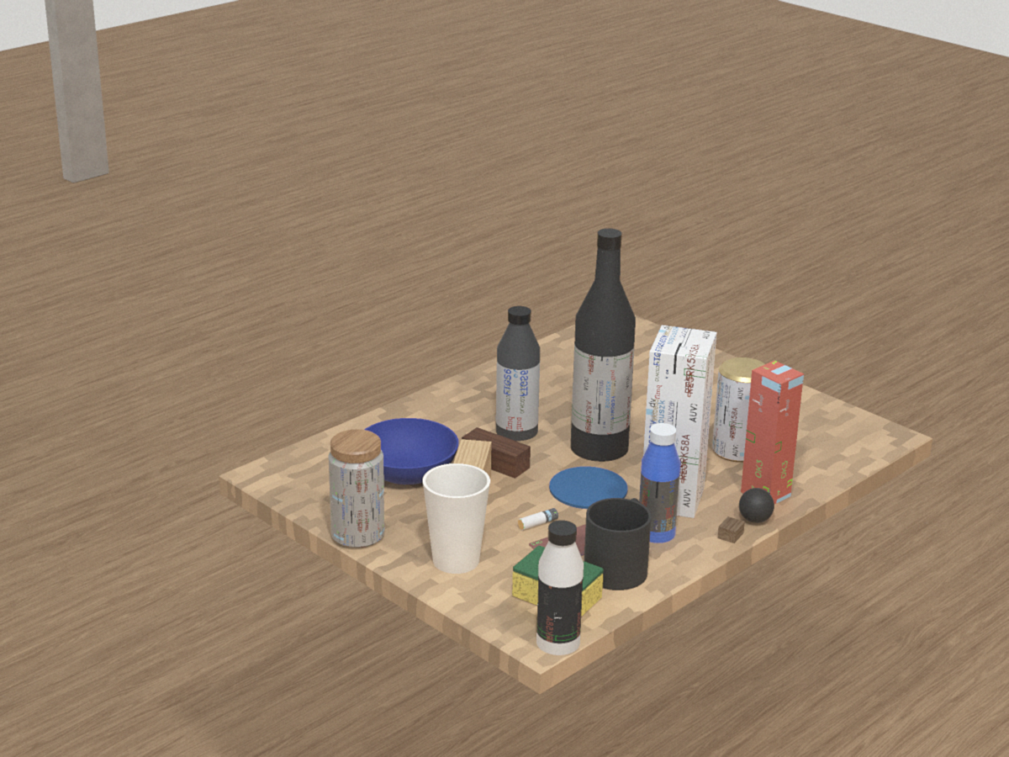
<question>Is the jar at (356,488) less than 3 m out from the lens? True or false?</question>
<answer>true</answer>
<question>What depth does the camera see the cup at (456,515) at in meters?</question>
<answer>Its depth is about 1.94 m.</answer>
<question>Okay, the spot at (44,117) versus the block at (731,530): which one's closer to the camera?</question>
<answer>It looks like the block at (731,530) is nearer.</answer>
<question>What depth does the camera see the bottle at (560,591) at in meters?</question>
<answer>Somewhere near 1.81 m.</answer>
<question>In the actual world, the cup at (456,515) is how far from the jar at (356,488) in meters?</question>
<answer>Looks like 0.13 m.</answer>
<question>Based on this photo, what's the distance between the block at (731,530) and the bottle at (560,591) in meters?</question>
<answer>It comes to 0.32 m.</answer>
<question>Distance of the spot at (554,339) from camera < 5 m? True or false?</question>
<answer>true</answer>
